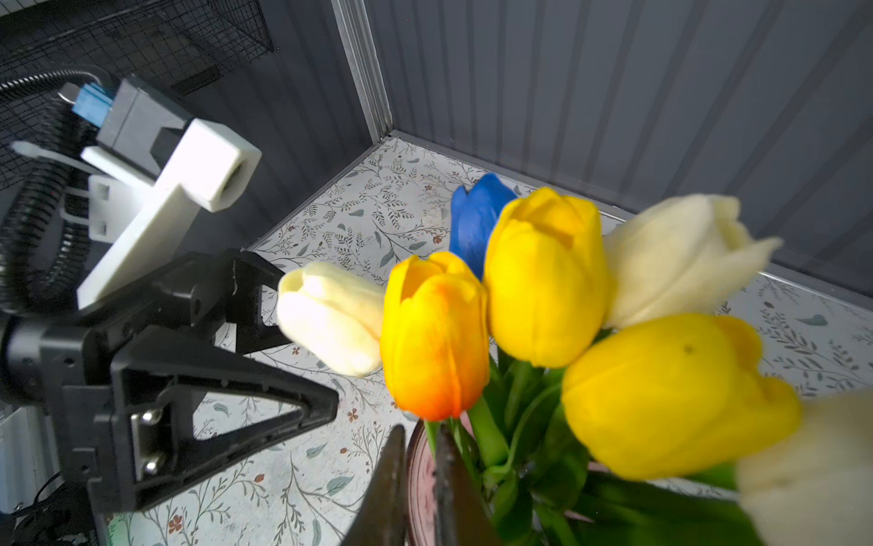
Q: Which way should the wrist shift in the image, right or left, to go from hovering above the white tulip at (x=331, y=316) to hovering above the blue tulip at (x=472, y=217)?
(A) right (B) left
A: A
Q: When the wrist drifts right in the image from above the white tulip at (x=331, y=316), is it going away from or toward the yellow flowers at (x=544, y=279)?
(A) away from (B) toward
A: B
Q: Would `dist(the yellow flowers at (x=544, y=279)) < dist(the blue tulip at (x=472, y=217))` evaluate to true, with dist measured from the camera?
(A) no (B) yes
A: B
